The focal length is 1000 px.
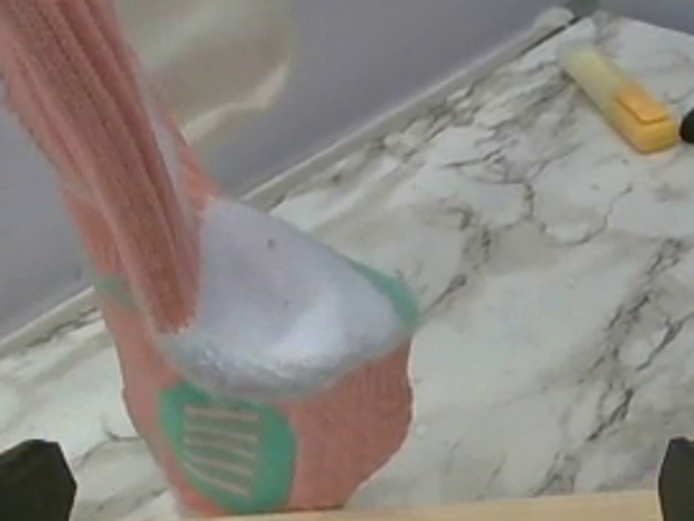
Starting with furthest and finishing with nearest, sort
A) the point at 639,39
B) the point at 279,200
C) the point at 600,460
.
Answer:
the point at 639,39, the point at 279,200, the point at 600,460

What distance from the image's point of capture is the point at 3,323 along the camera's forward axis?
1.573 feet

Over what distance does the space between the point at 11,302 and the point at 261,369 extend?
0.354m

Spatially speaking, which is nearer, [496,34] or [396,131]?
[396,131]

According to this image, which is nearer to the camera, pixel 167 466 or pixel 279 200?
pixel 167 466

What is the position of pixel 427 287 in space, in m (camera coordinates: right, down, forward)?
(0.036, 0.012, 0.446)

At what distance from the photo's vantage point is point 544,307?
0.419 metres

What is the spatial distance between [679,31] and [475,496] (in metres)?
0.410

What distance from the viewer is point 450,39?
0.612 metres

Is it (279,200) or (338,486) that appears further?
(279,200)

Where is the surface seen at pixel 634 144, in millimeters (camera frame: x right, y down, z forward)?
(145, -58, 502)

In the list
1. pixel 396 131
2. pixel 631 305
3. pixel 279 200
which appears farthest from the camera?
pixel 396 131

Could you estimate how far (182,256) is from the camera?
15.1 cm

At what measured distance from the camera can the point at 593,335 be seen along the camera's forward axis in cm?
40.0

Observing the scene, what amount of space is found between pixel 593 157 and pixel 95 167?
1.325 feet

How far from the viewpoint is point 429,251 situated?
46.7 centimetres

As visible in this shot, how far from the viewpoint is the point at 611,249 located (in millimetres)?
443

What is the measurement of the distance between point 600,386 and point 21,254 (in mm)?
272

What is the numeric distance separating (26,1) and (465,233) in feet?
1.190

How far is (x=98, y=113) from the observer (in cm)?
13.4

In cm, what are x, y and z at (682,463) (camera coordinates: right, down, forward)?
(4.8, 2.9, 13.7)

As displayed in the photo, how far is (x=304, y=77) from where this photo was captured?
1.814ft
